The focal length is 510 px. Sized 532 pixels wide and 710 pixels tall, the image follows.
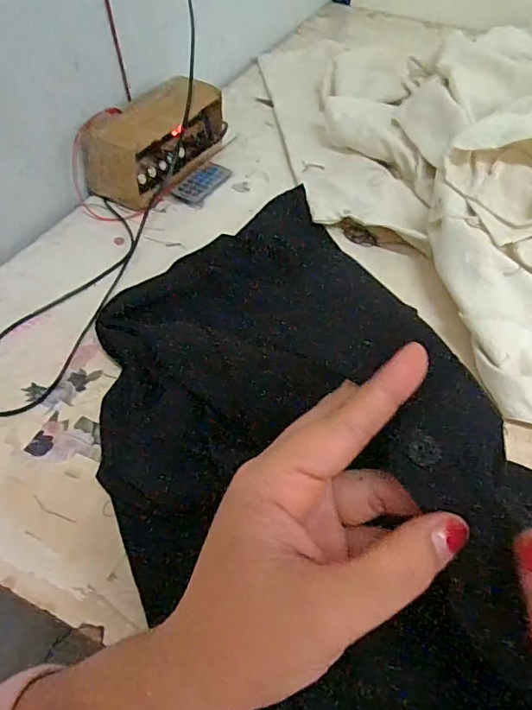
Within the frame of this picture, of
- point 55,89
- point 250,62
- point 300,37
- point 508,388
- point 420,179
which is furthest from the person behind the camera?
point 300,37

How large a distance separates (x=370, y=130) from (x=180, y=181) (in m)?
0.238

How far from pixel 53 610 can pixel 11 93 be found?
1.434 feet

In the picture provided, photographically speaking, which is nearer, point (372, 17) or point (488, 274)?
point (488, 274)

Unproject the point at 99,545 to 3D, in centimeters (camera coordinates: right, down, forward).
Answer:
(-11.4, 13.0, 35.0)

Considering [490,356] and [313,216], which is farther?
[313,216]

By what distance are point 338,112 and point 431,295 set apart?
28.2 centimetres

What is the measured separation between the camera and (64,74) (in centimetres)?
51.8

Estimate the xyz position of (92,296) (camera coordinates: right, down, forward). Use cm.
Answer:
(-16.6, -5.6, 49.2)

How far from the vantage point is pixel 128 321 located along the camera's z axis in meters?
0.435

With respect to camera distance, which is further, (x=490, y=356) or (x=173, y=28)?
(x=173, y=28)

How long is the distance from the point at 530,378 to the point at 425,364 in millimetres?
305

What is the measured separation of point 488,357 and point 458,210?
0.509ft

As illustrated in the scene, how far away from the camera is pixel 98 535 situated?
35.4 centimetres

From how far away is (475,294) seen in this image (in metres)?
0.464

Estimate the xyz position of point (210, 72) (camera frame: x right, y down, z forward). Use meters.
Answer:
(-0.085, -0.430, 0.778)

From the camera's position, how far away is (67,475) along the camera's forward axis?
1.259 feet

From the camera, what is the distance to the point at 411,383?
187 millimetres

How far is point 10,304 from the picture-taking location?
485 millimetres

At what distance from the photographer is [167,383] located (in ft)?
1.370

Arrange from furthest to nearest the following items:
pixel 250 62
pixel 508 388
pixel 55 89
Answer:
pixel 250 62 > pixel 55 89 > pixel 508 388

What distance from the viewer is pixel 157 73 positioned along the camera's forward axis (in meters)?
0.641

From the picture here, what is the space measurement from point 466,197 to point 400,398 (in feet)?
1.293
